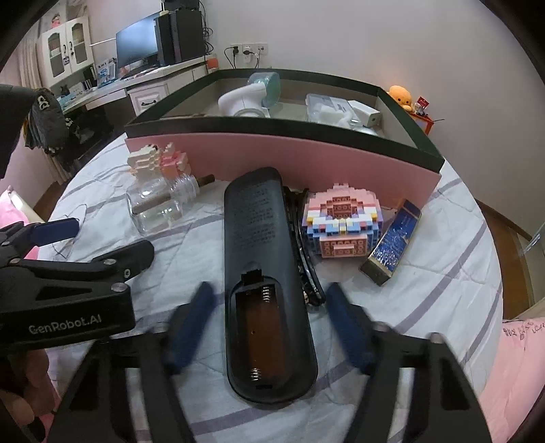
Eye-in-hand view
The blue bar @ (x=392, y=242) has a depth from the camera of 0.123 m.
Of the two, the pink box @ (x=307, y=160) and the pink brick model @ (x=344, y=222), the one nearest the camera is the pink brick model.
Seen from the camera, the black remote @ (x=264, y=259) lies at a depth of 0.109 m.
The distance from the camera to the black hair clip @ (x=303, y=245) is 0.124 m.
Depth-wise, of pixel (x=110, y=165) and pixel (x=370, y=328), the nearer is pixel (x=370, y=328).
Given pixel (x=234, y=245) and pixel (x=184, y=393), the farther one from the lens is pixel (x=234, y=245).
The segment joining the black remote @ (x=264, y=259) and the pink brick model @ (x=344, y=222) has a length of 0.052 m.
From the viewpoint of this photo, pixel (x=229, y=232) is 0.133 m away.
